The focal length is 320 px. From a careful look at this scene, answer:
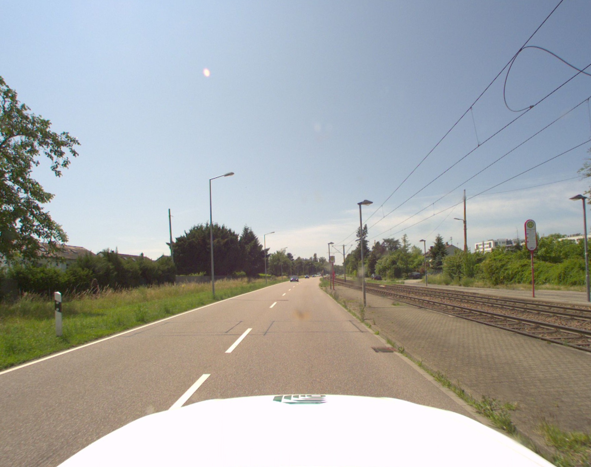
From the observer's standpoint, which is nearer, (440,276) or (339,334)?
(339,334)

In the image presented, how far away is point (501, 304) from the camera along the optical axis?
1401 centimetres

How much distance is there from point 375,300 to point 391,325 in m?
8.08

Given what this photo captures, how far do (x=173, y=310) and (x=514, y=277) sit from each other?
2855 cm

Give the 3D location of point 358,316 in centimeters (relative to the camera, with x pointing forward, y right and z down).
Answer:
(1124, 226, 295)

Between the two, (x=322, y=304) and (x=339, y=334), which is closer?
(x=339, y=334)

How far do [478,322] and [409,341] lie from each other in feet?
13.3

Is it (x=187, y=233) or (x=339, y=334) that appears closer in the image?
(x=339, y=334)

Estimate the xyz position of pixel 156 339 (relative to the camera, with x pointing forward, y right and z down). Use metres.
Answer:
(7.84, -3.51, 2.65)

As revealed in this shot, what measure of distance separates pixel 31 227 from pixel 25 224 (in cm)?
423

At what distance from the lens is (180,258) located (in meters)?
55.7

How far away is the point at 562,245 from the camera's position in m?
65.5

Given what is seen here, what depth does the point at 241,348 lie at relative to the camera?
6.65 metres

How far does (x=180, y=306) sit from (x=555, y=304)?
1690 centimetres

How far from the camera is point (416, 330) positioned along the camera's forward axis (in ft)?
25.6

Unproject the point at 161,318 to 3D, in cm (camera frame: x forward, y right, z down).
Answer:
(1179, -502, 317)

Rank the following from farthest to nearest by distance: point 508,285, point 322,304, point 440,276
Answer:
point 440,276
point 508,285
point 322,304

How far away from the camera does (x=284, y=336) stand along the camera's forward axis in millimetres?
7897

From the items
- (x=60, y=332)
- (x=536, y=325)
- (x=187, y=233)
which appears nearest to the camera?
(x=60, y=332)

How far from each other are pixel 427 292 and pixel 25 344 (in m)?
24.9

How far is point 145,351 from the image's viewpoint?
21.2 feet

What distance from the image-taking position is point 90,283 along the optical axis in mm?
25363

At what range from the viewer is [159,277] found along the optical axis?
37490 mm
